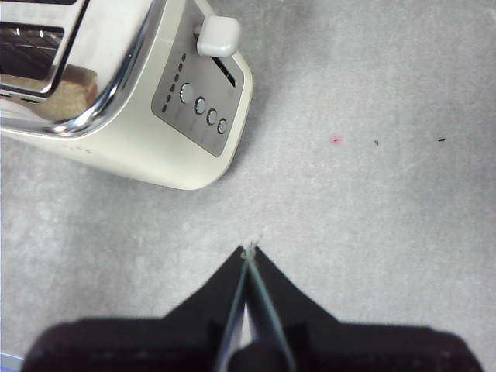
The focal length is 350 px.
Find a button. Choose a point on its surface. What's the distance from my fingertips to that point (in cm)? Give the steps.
Where the fingertips would meet: pixel (253, 252), depth ≈ 13.4 cm
Button: pixel (187, 94), depth ≈ 25.2 cm
Forward = object depth - fingertip depth = 25.2 - 13.4 = 11.8 cm
Right of the fingertips ≈ -4.8 cm
Down from the fingertips ≈ -9.1 cm
Straight-line distance = √(forward² + right² + down²) = √(11.8² + (-4.8)² + (-9.1)²) = 15.7 cm
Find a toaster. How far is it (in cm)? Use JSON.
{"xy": [132, 88], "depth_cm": 20.7}
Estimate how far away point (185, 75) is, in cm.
24.5
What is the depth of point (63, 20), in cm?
22.0
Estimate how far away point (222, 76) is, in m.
0.290
